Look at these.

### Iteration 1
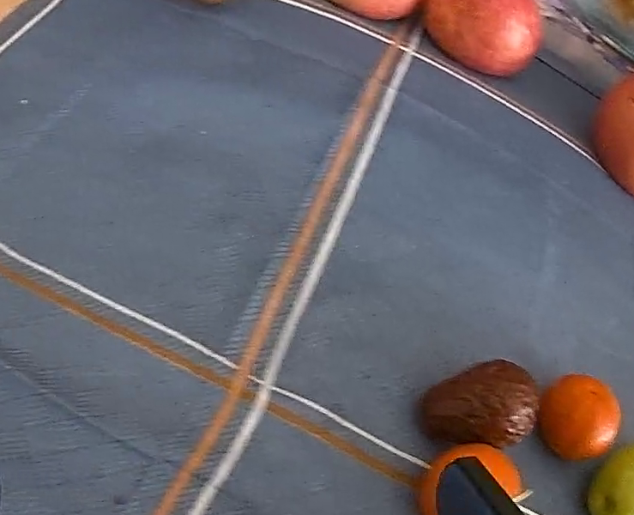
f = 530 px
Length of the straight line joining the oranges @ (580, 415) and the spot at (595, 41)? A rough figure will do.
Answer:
Looks like 0.28 metres.
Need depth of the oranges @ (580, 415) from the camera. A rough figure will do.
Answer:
Around 0.18 metres.
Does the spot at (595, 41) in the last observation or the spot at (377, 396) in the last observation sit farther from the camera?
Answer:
My answer is the spot at (595, 41) in the last observation.
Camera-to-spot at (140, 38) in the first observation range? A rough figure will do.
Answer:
Depth: 0.26 metres.

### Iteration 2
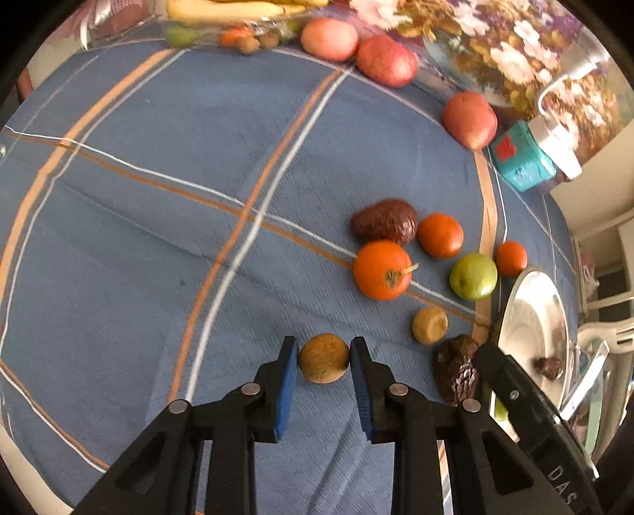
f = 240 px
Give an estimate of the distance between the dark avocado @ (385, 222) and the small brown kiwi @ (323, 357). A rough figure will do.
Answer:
Roughly 0.09 metres.

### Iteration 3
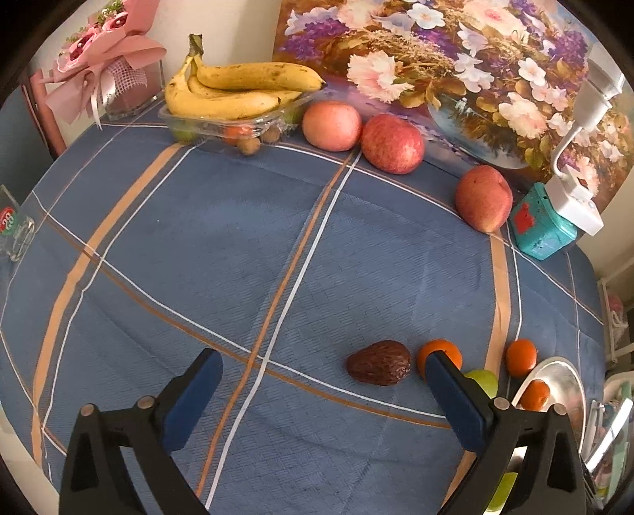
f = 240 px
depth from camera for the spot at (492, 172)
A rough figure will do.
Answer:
Approximately 0.21 metres.
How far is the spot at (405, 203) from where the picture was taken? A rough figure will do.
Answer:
Somewhere near 0.25 metres.
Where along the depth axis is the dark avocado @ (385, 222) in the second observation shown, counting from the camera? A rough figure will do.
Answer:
I'd estimate 0.14 metres.

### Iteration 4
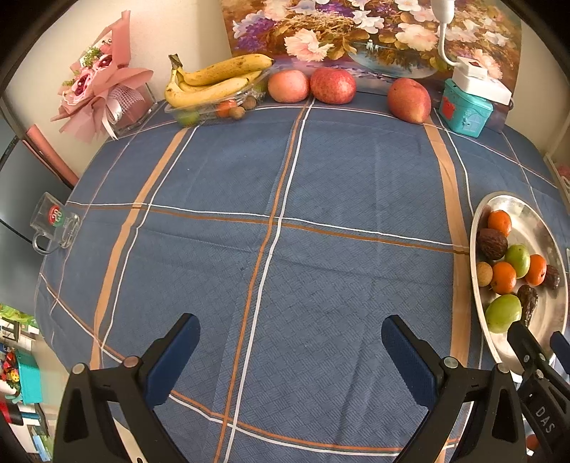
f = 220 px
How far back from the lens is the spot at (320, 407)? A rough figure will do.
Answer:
About 0.15 metres.
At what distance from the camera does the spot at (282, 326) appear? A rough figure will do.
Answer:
0.19 metres or so.
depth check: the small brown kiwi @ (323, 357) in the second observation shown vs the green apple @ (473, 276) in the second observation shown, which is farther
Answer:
My answer is the green apple.
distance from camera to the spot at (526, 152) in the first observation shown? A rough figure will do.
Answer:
It's about 0.28 metres away.
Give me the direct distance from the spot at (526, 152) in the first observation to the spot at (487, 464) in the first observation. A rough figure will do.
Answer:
That's roughly 0.19 metres.
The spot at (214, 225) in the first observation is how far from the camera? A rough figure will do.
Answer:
The depth is 0.21 metres.
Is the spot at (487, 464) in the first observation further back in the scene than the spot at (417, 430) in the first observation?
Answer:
no
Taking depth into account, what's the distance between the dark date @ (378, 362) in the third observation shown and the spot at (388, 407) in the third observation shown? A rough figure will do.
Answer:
The distance is about 0.05 metres.
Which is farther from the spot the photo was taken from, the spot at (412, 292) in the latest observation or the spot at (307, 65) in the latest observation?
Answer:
The more distant is the spot at (307, 65) in the latest observation.
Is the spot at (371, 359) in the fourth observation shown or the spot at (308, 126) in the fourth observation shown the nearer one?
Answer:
The spot at (371, 359) in the fourth observation shown is closer to the camera.
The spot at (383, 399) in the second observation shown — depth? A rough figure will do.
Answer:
I'd estimate 0.07 metres.
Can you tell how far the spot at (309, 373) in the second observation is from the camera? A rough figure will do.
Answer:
It's roughly 0.11 metres from the lens.
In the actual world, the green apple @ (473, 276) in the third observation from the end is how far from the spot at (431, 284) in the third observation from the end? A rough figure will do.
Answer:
0.03 metres
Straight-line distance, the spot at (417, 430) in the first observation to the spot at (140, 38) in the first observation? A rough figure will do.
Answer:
It comes to 0.23 metres.
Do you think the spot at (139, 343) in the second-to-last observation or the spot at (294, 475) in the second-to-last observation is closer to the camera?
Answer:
It's the spot at (294, 475) in the second-to-last observation.
